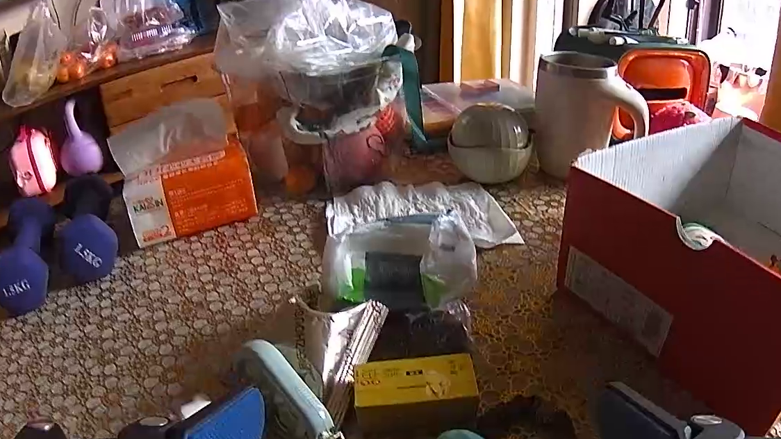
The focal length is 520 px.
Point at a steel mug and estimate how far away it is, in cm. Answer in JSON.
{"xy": [576, 113], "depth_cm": 51.8}
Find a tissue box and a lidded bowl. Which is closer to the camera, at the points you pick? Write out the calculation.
Tissue box: pixel (190, 192), depth ≈ 45.7 cm
Lidded bowl: pixel (493, 138), depth ≈ 51.5 cm
Comparison: 45.7 < 51.5
Closer: tissue box
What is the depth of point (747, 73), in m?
2.146
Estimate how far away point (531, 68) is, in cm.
175.9
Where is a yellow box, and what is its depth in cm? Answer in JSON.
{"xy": [414, 392], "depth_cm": 28.4}
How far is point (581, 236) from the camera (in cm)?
36.1
